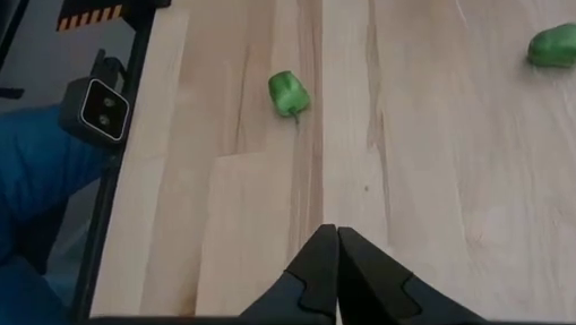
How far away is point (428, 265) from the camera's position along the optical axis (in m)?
0.23

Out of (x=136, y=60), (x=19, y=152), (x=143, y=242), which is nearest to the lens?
(x=143, y=242)

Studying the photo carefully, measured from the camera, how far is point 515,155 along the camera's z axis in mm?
242

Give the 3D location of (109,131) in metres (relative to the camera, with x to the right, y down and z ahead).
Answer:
(-0.154, -0.026, 0.326)

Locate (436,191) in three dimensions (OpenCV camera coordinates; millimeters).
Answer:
(102, 20, 248)

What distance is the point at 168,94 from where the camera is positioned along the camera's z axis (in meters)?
0.35

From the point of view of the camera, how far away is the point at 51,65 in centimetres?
186.2

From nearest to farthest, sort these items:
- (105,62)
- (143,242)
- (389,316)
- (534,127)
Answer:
(389,316), (534,127), (143,242), (105,62)

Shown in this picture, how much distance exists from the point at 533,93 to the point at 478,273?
5.35 inches

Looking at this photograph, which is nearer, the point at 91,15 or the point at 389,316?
the point at 389,316

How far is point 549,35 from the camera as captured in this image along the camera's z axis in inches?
9.71

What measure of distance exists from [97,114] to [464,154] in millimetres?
293

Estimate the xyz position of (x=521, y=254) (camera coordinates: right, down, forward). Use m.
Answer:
(0.145, 0.057, 0.218)

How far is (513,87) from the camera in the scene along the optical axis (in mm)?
261

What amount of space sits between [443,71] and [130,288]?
295mm

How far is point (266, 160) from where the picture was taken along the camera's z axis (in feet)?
0.97

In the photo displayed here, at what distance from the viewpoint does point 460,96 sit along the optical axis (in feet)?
0.89

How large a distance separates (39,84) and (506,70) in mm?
2094

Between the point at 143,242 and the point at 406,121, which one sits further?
the point at 143,242

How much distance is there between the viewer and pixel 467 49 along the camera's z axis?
0.28 meters

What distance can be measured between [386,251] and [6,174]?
65.9 centimetres

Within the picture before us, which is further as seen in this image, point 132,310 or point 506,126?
point 132,310

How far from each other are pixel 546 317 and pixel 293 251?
0.16 metres
